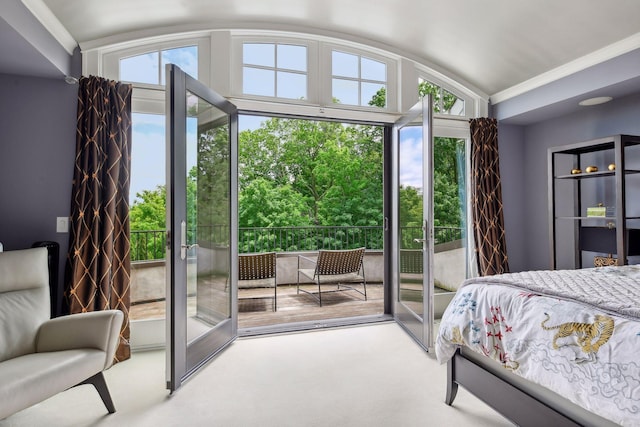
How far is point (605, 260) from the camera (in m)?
3.071
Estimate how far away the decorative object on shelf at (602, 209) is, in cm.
310.4
